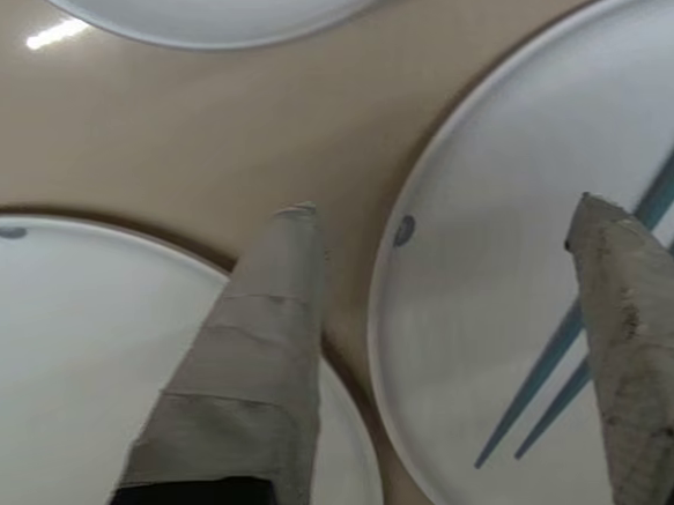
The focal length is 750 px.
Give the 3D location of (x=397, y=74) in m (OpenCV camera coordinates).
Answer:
(0.020, -0.059, 0.252)

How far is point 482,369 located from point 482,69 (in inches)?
4.32

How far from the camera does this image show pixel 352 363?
285 millimetres

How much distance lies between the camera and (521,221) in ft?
0.86

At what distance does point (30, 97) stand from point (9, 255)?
56mm

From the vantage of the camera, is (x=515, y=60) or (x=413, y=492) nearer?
(x=515, y=60)

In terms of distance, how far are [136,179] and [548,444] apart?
0.607 ft

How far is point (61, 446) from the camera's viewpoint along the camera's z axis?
30.0cm

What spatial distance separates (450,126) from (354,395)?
110 millimetres

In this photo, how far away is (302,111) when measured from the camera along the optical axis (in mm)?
256

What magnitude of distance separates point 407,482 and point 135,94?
7.17 inches

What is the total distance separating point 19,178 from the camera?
264 millimetres

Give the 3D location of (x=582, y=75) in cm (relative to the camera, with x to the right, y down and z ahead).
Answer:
(8.0, -5.8, 24.5)

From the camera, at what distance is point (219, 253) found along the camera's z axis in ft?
0.89

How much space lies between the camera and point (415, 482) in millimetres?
307

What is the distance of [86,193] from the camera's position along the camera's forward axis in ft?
0.87

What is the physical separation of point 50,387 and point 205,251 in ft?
0.27

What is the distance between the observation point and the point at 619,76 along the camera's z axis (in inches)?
9.69

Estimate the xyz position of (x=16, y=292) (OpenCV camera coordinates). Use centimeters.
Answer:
(-11.4, 1.5, 27.6)
